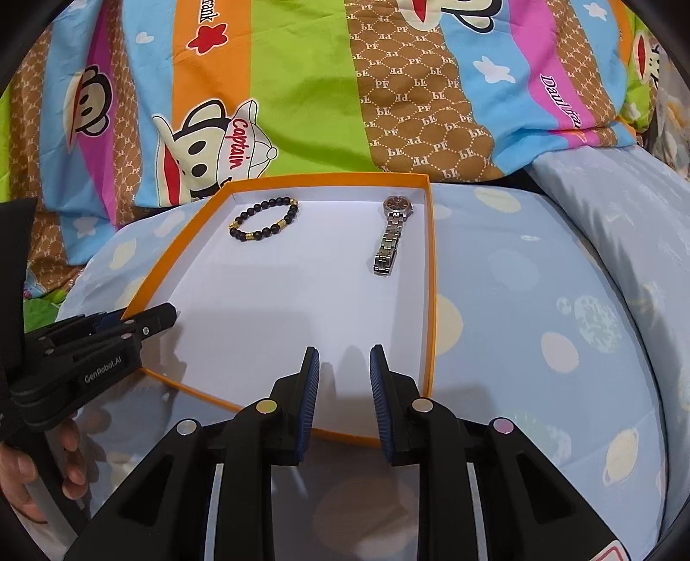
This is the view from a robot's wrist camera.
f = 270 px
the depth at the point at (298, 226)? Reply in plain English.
From where the picture was taken, the point at (298, 226) is about 226 millimeters away.
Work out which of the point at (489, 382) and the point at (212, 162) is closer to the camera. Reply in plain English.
Between the point at (489, 382) and the point at (212, 162), the one more in the foreground is the point at (489, 382).
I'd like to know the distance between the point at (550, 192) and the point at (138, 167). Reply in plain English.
In the real scene, the point at (550, 192) and the point at (138, 167) are separated by 623 millimeters, point to point.
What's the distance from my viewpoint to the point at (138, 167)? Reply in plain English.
The picture puts the point at (138, 167) at a depth of 334 millimeters.
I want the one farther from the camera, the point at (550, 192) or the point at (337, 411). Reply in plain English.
Of the two, the point at (550, 192) and the point at (337, 411), the farther is the point at (550, 192).
